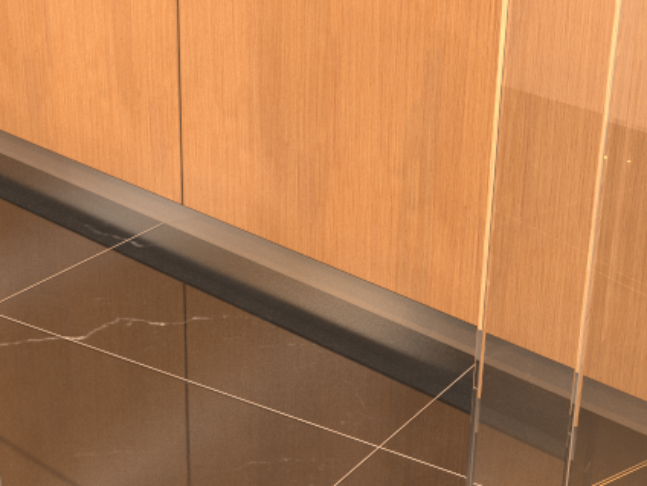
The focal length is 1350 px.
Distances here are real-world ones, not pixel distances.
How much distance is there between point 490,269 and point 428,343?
1.85m

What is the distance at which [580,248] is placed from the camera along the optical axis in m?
0.98

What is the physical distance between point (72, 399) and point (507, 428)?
66.8 inches

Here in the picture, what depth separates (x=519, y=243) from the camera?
1.02 meters

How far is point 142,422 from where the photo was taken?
8.44 ft

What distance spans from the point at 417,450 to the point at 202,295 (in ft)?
2.57

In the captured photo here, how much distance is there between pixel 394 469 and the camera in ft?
7.98

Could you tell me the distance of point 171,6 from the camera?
3125 millimetres

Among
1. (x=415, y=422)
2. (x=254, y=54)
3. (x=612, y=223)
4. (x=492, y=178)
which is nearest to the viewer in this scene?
(x=612, y=223)

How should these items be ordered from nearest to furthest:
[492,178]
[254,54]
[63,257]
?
[492,178]
[254,54]
[63,257]

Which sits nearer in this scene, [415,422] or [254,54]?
[415,422]

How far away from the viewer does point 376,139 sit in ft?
9.15

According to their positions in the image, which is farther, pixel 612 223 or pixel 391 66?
pixel 391 66

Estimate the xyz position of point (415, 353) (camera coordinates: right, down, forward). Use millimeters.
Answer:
(195, 233, 2843)

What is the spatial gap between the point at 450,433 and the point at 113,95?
4.35ft

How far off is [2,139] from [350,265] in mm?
1379

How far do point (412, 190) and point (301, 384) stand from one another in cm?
45

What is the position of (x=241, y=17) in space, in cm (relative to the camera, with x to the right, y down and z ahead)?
(-18, -49, 297)

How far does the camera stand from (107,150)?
3.45 m

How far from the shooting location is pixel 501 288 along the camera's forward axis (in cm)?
105

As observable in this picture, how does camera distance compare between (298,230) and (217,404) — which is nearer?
(217,404)

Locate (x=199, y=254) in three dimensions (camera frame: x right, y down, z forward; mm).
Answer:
(-298, 28, 3291)

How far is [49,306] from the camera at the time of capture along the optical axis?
3.02 m
